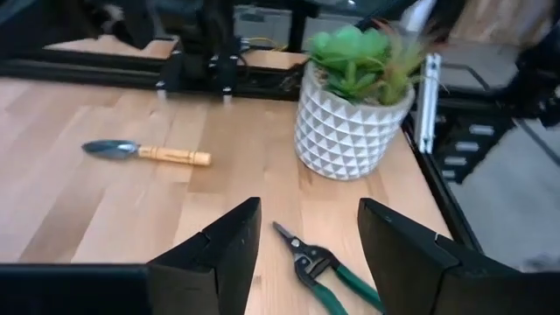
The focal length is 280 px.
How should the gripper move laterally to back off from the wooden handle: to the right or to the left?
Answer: right
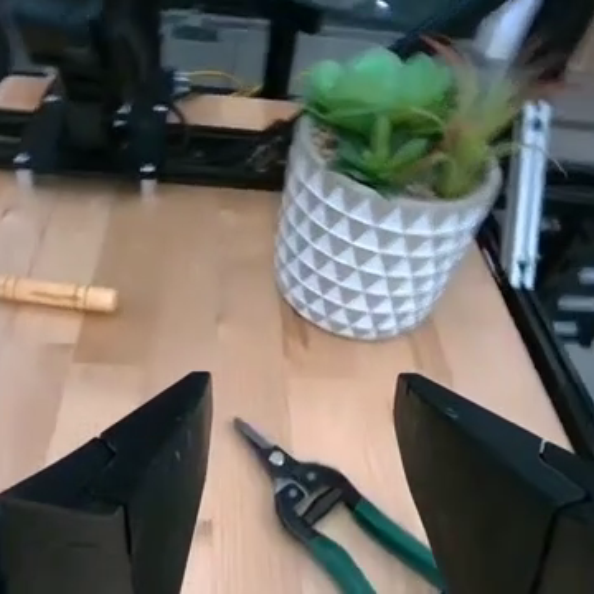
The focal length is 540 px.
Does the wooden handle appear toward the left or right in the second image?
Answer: left
